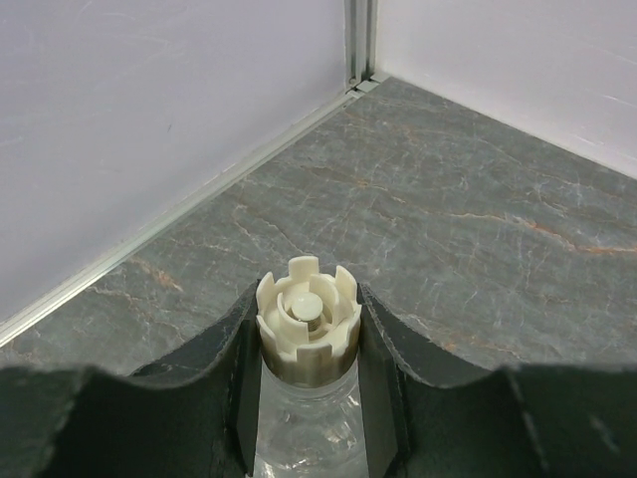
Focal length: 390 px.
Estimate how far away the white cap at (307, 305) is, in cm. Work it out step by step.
Real span ~ 3.9 cm
Opposite edges: (306, 256), (311, 386)
Apparent span = sqrt((311 - 306)**2 + (386 - 256)**2) = 130 px
Depth = focal length * real span / apparent span = 390 * 3.9 / 130 = 11.7 cm
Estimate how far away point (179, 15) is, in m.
0.35
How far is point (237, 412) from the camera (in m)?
0.09
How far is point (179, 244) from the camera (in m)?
0.37
